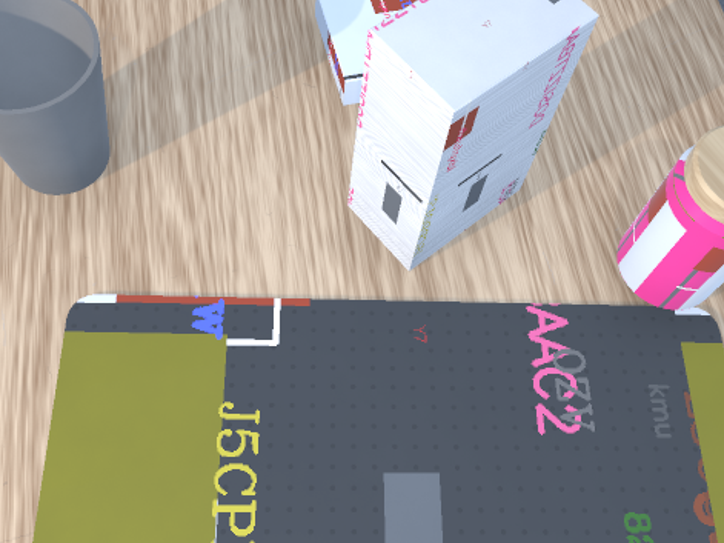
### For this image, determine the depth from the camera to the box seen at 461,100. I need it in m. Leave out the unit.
0.393

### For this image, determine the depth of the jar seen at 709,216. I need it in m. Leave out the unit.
0.449

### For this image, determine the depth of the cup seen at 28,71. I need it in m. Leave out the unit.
0.526

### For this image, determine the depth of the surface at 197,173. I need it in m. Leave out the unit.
0.557

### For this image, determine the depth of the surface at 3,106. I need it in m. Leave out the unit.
0.528

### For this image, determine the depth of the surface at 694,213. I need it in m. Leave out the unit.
0.452

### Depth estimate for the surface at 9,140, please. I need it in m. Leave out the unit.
0.473

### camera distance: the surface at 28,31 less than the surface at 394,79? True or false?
false

